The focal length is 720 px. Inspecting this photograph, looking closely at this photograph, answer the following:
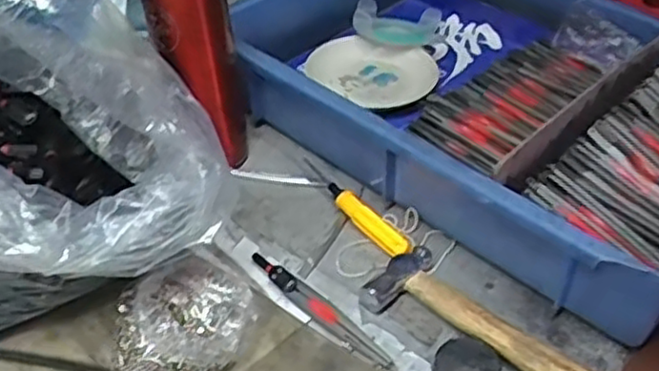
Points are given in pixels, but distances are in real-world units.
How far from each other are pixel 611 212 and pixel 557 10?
0.256 metres

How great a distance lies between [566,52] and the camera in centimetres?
67.4

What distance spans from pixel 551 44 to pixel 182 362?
18.20 inches

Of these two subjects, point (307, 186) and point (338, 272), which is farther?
point (307, 186)

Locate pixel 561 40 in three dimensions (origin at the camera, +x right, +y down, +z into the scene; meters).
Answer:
(0.216, -0.135, 0.679)

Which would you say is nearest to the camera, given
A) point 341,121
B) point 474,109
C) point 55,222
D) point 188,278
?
point 55,222

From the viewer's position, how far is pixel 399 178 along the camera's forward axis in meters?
0.527

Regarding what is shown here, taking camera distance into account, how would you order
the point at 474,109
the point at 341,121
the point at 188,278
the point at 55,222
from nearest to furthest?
1. the point at 55,222
2. the point at 188,278
3. the point at 341,121
4. the point at 474,109

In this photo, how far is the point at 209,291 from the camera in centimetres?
47.0

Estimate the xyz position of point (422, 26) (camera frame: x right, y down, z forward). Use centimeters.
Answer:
(9.6, -16.2, 74.4)

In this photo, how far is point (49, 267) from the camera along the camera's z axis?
0.382 metres

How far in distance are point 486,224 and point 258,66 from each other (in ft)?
0.716

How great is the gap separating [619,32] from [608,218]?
223mm

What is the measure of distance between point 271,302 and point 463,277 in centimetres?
13.6

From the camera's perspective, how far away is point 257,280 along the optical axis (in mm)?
503

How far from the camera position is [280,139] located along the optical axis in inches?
24.58

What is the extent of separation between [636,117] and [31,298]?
431mm

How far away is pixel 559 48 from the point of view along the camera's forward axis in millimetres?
684

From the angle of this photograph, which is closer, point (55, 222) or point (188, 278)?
point (55, 222)

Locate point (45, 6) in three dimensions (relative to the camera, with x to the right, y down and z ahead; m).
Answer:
(-0.138, -0.087, 0.354)

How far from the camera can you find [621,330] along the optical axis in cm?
46.3

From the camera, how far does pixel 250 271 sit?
0.509 m

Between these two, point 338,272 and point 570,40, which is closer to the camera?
point 338,272
